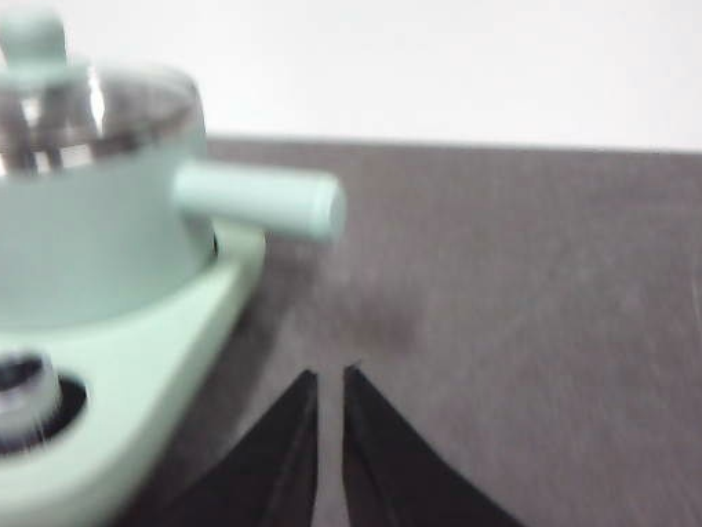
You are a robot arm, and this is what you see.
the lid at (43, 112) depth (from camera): 29 cm
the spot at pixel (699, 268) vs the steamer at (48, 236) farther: the spot at pixel (699, 268)
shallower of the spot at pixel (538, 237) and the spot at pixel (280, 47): the spot at pixel (538, 237)
